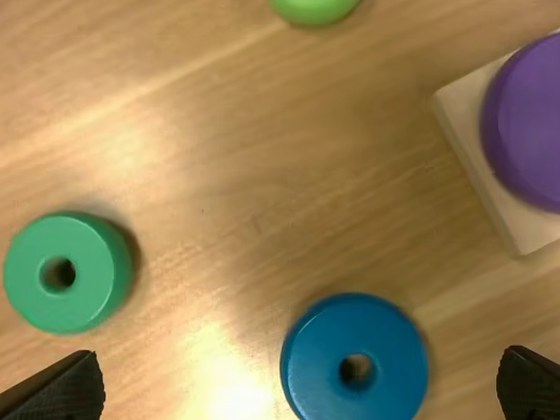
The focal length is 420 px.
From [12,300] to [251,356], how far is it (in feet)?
0.372

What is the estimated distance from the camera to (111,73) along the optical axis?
0.218 m

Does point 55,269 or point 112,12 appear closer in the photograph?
point 55,269

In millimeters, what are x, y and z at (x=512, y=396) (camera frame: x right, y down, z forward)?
(43, 34, 73)

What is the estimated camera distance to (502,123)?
165mm

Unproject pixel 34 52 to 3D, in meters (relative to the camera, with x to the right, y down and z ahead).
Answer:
(-0.128, -0.082, 0.221)

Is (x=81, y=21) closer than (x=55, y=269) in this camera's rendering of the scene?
No

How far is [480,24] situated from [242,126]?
0.130 meters

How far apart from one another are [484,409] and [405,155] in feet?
0.423

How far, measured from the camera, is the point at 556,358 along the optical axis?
7.58 inches

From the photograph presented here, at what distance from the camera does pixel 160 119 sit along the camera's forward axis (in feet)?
0.703

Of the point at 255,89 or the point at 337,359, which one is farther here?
the point at 255,89

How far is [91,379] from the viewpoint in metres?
0.077

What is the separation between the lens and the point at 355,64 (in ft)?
0.689

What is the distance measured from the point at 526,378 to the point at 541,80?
0.140m

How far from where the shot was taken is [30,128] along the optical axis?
0.218 meters

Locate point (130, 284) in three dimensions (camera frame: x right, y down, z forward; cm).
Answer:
(-7.5, 3.7, 20.8)

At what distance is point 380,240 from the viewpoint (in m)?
0.202

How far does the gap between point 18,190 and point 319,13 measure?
17.5cm

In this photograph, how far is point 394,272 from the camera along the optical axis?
0.201 metres

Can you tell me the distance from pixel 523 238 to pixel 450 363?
0.069m
